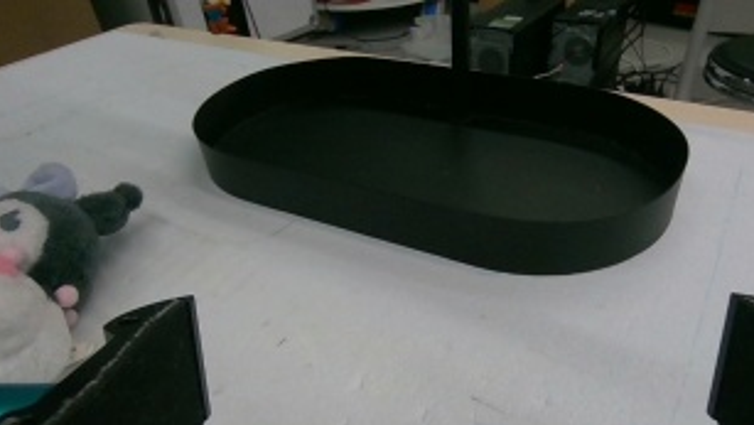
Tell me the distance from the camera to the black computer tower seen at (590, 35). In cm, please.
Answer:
149.5 centimetres
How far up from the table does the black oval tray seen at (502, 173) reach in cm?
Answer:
2.9 centimetres
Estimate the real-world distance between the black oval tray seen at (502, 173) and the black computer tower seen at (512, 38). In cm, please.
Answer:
129.1 centimetres
